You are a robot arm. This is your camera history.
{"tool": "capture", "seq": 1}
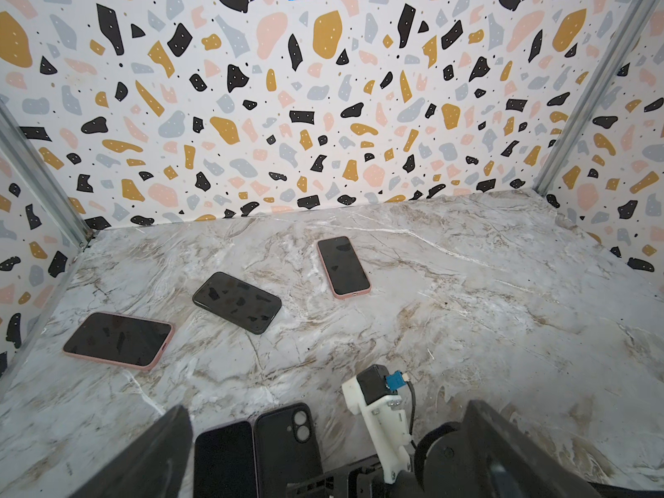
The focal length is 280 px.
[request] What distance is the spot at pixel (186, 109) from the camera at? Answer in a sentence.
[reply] The camera is 54.7 centimeters from the spot at pixel (186, 109).
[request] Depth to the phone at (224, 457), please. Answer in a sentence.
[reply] It's 32.6 centimeters away.
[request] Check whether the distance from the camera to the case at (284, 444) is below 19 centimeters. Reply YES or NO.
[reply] NO.
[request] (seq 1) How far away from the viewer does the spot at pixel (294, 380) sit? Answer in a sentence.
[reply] The depth is 40.0 centimeters.
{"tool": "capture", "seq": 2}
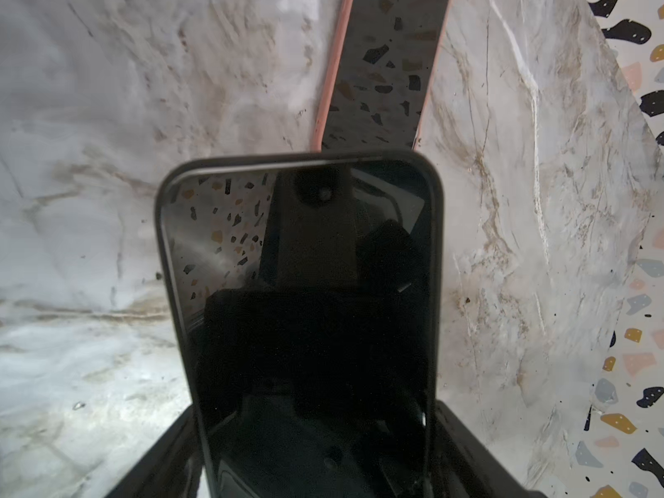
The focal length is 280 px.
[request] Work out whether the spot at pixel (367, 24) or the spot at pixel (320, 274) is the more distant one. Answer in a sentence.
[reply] I'd go with the spot at pixel (367, 24).
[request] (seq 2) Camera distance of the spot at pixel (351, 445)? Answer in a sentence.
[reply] I'd say 8.5 centimeters.
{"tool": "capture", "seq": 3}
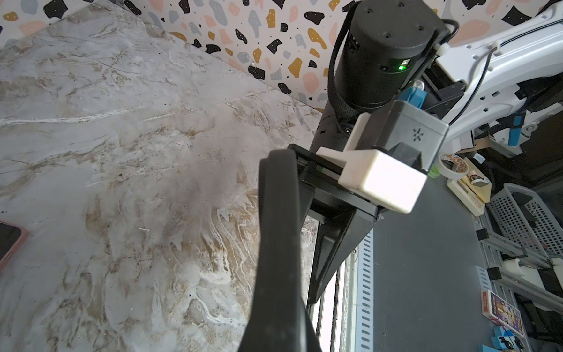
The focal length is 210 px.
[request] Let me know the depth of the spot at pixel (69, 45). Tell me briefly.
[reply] Somewhere near 47.5 centimeters.
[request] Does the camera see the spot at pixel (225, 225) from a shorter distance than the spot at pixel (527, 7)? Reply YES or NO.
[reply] YES.
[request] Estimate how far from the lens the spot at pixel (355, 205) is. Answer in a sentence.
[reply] The camera is 17.4 centimeters from the spot at pixel (355, 205).
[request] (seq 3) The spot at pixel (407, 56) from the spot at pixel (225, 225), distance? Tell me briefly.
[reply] Roughly 35.4 centimeters.
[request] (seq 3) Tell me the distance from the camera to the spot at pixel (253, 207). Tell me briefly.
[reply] About 44.1 centimeters.
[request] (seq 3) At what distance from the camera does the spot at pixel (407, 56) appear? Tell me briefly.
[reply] 15.5 centimeters.
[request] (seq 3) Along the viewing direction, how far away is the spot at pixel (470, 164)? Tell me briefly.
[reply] Roughly 77.8 centimeters from the viewpoint.
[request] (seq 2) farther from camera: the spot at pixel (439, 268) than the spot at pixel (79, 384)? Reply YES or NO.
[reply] NO.
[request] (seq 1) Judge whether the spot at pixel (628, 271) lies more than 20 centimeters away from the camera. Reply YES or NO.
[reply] YES.
